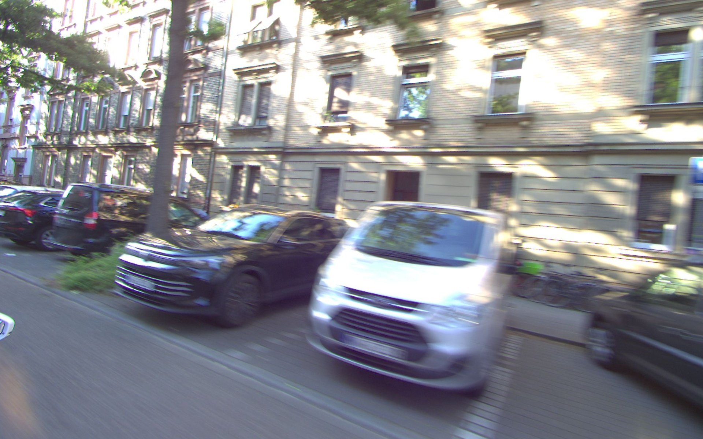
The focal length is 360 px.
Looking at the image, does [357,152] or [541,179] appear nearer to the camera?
[541,179]

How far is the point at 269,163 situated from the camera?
579 inches

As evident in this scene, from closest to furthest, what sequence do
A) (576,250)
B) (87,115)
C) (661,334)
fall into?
(661,334), (576,250), (87,115)

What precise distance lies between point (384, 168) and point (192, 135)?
1021 centimetres

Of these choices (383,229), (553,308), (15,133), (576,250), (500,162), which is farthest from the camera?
(15,133)

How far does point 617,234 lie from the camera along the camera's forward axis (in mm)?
9060

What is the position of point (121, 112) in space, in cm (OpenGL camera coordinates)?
(-1340, 653, -2093)

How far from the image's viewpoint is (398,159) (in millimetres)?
12148

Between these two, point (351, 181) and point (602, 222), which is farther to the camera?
point (351, 181)

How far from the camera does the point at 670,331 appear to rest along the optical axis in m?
3.96

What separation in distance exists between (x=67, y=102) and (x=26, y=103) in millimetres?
6148

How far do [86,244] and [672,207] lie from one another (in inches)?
521

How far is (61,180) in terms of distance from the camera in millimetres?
23214

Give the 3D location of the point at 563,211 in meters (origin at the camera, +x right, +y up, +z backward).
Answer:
(5.67, 0.47, -9.74)

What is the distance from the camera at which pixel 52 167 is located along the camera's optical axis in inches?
957

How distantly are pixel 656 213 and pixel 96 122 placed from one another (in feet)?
88.7

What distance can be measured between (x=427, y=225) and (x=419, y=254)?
157cm

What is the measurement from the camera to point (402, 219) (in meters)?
5.57

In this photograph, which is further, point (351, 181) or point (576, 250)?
point (351, 181)

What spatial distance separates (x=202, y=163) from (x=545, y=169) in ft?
46.3

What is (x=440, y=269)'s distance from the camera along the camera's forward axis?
356 cm

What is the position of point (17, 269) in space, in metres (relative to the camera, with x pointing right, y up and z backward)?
(-6.19, -0.71, -6.66)

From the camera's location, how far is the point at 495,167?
10.7 m
